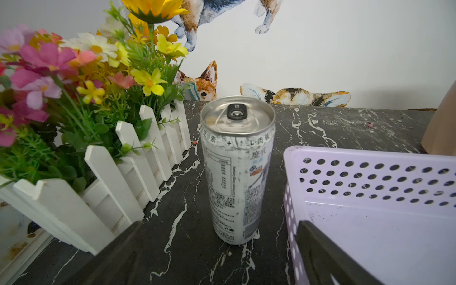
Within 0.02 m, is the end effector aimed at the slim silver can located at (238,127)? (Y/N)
N
